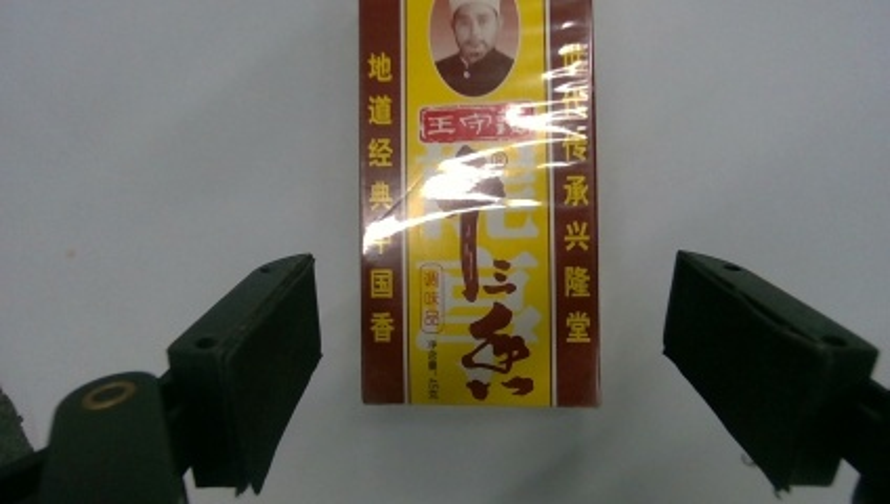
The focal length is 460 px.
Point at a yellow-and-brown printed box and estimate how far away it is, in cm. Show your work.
Pixel: (479, 307)
Opposite edges: (362, 203), (595, 201)
Span in the image = √((595 − 362)² + (203 − 201)²) = 233 px
True span ≈ 5.7 cm
Depth = focal length × true span / span in the image = 460 × 5.7 / 233 = 11.3 cm
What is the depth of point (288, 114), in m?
0.141
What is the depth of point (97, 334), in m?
0.147
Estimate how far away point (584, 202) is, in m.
0.110
